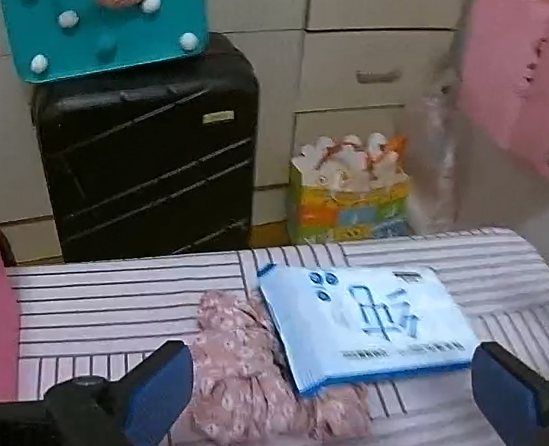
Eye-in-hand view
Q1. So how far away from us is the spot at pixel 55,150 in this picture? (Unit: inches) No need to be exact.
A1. approximately 32 in

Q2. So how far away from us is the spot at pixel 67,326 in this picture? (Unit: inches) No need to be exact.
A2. approximately 13 in

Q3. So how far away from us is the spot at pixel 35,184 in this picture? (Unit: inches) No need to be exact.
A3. approximately 44 in

